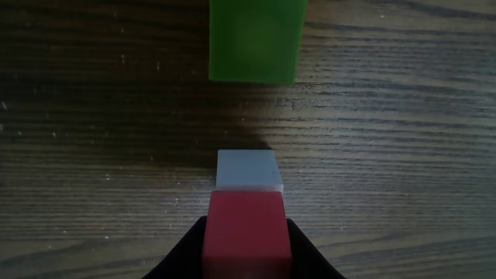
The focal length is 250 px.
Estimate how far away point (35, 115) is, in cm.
10.3
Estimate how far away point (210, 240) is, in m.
0.07
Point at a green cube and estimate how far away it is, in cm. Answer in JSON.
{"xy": [256, 25], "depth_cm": 6.4}
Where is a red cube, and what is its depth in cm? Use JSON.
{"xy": [246, 246], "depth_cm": 7.2}
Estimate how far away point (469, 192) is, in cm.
13.8
